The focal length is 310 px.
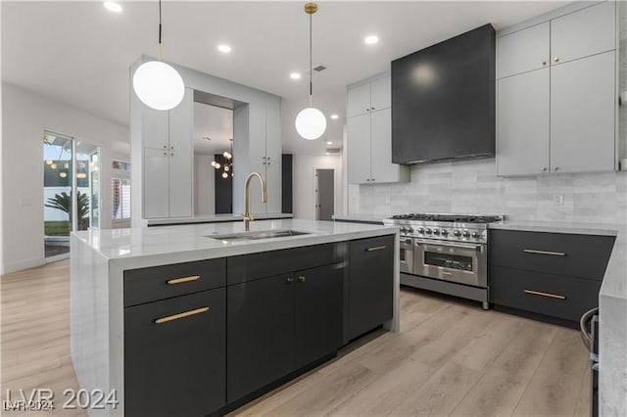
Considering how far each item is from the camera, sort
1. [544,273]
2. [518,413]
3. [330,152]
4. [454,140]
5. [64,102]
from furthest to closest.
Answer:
[330,152]
[64,102]
[454,140]
[544,273]
[518,413]

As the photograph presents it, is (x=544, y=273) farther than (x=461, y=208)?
No

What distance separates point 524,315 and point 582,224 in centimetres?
96

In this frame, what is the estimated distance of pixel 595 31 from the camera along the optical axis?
8.52 ft

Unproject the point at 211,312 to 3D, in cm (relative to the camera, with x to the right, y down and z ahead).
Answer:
(-47, 48, 142)

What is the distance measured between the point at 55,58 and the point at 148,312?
13.7 feet

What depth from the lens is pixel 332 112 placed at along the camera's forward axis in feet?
20.2

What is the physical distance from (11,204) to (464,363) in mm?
6291

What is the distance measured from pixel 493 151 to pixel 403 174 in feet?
3.86

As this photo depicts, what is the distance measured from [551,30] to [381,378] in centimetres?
331

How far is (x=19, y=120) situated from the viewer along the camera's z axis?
4.79 m

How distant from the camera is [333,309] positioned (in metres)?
2.03

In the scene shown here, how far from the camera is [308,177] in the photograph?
35.7 ft

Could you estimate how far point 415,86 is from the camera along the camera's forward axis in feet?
11.8

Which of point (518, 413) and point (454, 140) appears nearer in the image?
point (518, 413)

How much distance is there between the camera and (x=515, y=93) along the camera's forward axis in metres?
3.01

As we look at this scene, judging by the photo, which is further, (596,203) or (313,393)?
(596,203)

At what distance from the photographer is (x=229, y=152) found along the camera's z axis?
10242 millimetres

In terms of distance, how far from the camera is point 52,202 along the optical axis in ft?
18.1

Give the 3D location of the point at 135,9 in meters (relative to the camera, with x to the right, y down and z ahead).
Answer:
(-1.58, -1.77, 2.75)

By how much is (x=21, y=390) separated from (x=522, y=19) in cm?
479

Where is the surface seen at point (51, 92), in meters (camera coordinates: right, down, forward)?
(-4.21, -1.87, 4.97)

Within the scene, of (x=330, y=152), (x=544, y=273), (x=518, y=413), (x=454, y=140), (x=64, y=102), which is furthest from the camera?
(x=330, y=152)
